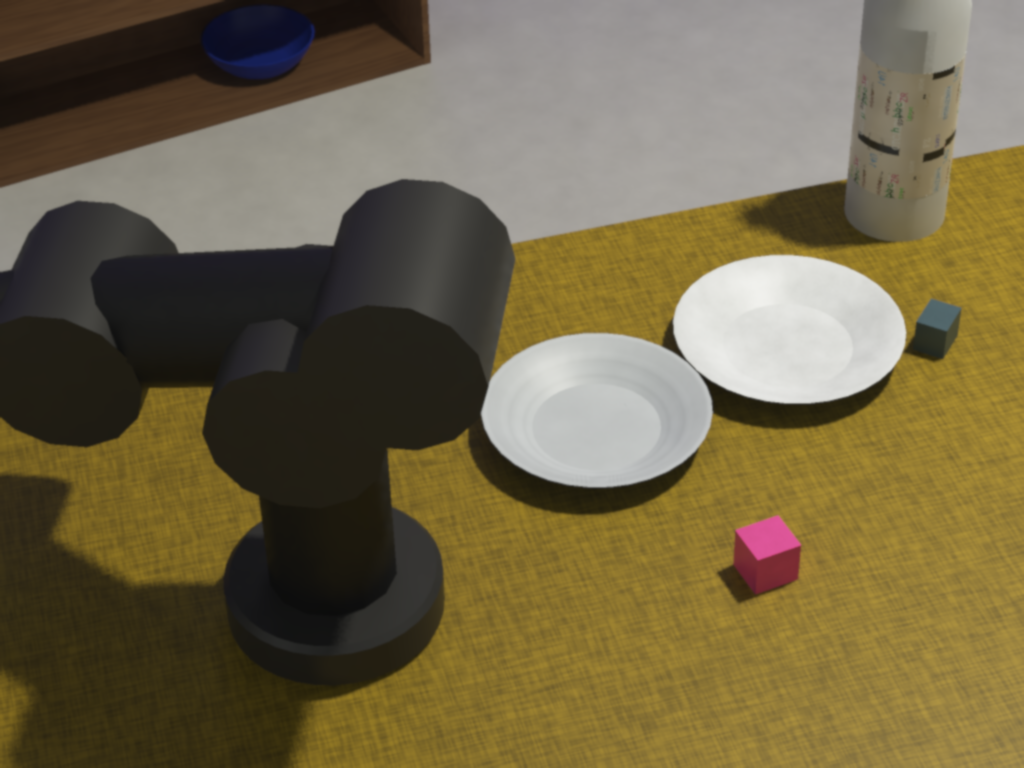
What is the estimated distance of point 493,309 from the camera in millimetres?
1271

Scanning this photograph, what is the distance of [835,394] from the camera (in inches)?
62.09

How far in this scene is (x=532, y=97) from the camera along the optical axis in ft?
9.712

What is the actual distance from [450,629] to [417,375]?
25.5cm

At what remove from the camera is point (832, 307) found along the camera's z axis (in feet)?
5.470

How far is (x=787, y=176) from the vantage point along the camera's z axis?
282.1 cm

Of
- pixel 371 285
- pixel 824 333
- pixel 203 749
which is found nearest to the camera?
pixel 371 285

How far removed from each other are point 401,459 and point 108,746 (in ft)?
0.980

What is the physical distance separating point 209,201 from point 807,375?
4.391 ft

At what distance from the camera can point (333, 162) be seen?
2.861m

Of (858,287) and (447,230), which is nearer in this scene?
(447,230)

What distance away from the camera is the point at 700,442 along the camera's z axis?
60.66 inches

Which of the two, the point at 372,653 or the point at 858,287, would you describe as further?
the point at 858,287

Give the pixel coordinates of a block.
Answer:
(767, 554)

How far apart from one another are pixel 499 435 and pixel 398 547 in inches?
5.41

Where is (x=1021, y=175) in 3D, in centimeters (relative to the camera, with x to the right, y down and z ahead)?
(39.6, -16.2, 179.5)

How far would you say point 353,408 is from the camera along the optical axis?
49.99 inches

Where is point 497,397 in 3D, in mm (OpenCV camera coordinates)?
(-10, 9, 1584)
